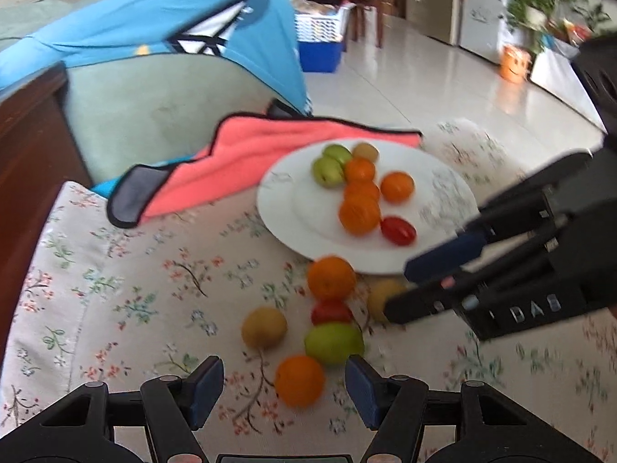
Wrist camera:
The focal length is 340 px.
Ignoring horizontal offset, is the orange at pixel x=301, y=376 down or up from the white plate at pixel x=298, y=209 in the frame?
Down
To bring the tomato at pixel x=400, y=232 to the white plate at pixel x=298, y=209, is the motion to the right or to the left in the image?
Left
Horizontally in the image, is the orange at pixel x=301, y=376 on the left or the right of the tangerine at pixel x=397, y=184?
Left
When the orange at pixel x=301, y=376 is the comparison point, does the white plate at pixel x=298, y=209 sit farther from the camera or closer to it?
Farther
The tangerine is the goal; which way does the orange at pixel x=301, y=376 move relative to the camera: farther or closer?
Farther
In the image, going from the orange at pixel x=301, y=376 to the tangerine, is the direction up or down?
Up
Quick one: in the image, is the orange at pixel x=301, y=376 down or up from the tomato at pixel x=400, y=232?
Down
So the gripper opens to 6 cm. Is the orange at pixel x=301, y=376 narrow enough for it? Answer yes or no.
Yes
